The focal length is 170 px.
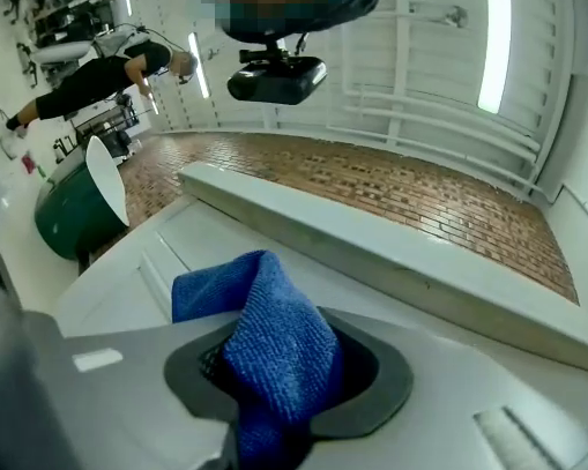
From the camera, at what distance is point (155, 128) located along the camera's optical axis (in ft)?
12.085

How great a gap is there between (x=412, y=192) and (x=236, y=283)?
49.23 inches

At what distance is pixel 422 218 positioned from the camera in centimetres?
83.5

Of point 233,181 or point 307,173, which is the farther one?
point 307,173

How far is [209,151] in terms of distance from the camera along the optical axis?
6.344 ft

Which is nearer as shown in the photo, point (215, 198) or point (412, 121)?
point (215, 198)

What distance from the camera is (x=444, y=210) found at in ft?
2.819

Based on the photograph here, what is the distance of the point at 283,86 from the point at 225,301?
17.5 centimetres

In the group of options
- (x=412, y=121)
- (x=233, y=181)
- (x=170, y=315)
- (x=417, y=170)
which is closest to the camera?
(x=170, y=315)

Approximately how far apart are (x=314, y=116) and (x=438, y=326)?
93.89 inches

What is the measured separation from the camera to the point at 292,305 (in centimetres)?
7.8

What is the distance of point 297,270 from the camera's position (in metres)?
0.175

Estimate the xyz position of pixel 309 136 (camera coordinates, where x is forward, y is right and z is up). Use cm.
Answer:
(191.8, 18.6, 118.3)

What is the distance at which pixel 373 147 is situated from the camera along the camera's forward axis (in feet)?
5.131

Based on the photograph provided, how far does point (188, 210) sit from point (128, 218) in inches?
57.08

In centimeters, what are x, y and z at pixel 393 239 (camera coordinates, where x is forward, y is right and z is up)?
(13.7, 8.4, -0.5)

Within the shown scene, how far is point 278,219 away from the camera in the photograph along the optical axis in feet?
0.582

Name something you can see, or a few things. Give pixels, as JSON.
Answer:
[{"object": "blue cloth", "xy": [265, 351]}]
